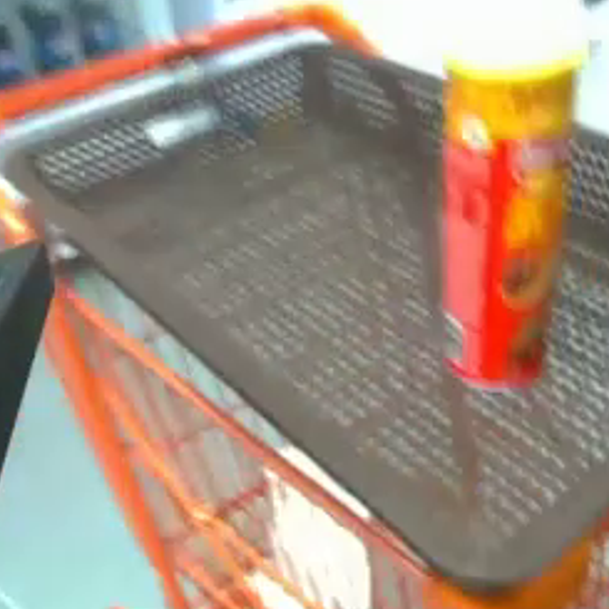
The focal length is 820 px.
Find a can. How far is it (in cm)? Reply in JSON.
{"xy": [510, 98], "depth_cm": 38.9}
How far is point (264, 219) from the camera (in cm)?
67.2
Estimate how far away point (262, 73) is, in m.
0.763
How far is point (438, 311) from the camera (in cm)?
57.2
